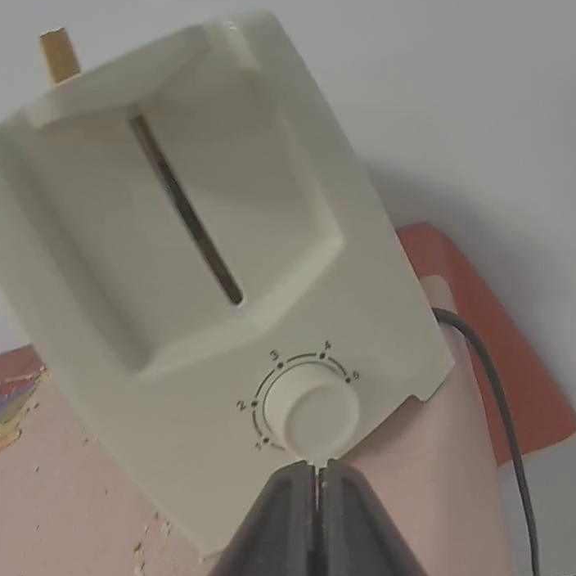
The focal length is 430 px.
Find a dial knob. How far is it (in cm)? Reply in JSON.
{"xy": [308, 405], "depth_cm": 12.9}
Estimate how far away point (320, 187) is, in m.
0.14
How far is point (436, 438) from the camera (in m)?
0.15
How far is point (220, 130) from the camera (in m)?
0.13
